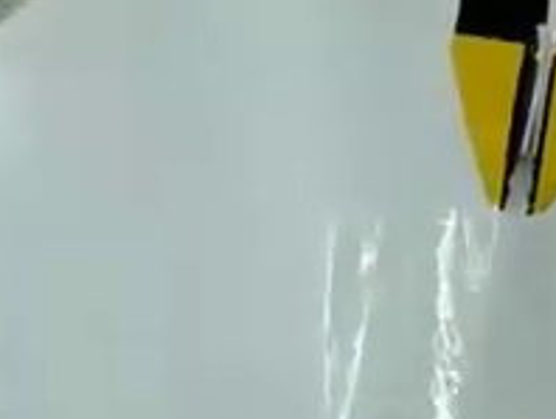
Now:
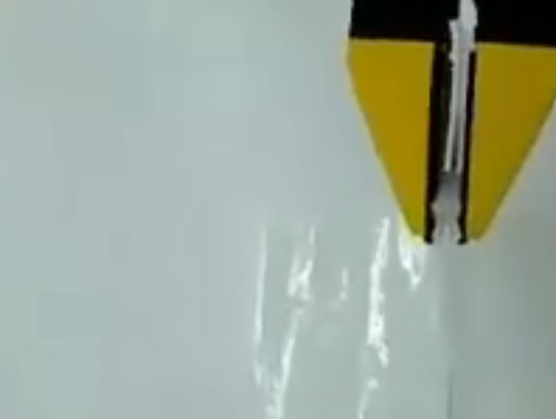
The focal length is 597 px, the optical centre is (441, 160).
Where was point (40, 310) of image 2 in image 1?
[104, 276]
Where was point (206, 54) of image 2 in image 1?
[288, 42]
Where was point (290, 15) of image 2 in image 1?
[374, 10]
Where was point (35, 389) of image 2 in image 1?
[91, 351]
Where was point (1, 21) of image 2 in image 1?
out of view
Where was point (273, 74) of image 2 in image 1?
[355, 67]
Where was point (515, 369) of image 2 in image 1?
out of view
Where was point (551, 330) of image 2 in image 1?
out of view
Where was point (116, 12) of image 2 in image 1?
out of view
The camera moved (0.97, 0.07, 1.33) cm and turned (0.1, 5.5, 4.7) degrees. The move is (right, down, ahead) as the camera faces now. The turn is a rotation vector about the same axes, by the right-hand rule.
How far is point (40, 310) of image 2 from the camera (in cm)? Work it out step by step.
Same point in image 1: (104, 276)
Lens distortion: too large to triangulate
Estimated depth ≈ 35.0 cm
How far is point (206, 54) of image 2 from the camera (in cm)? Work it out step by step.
Same point in image 1: (288, 42)
Lens distortion: too large to triangulate
Estimated depth ≈ 44.3 cm
